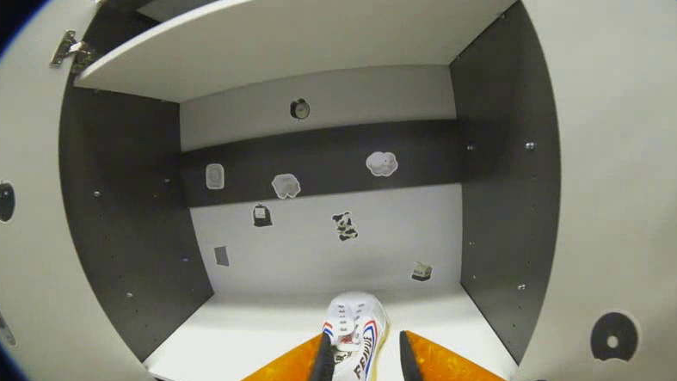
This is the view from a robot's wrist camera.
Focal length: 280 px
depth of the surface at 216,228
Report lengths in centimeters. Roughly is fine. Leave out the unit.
50
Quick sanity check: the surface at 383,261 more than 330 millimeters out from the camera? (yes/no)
Yes.
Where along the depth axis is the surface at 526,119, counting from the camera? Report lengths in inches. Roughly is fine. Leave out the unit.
9
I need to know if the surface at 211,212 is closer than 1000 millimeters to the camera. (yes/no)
Yes.
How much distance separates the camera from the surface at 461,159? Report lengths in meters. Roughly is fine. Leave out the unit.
0.43
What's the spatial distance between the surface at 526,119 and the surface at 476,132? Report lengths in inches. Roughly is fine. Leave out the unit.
5
